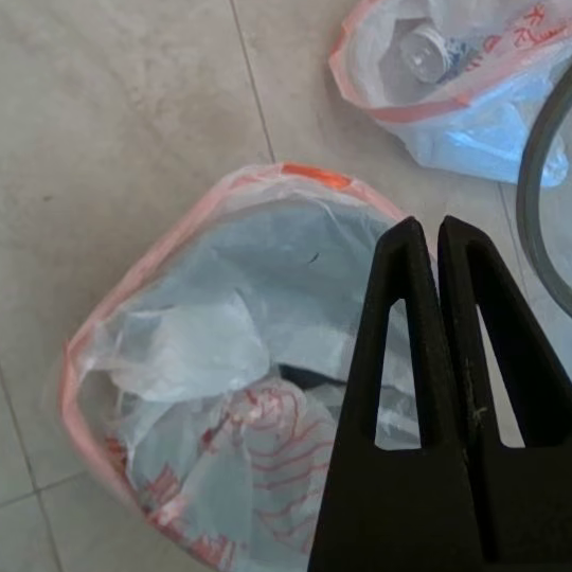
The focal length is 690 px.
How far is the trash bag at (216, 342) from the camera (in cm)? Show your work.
True size ≈ 23.2 cm
Edges: (165, 534), (265, 166)
Apparent size = √((265 − 165)² + (534 − 166)²) = 381 px
Depth = focal length × true size ÷ apparent size = 690 × 23.2 ÷ 381 = 42.0 cm
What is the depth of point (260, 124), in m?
0.746
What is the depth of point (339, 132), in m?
0.790
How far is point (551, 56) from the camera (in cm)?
63.8
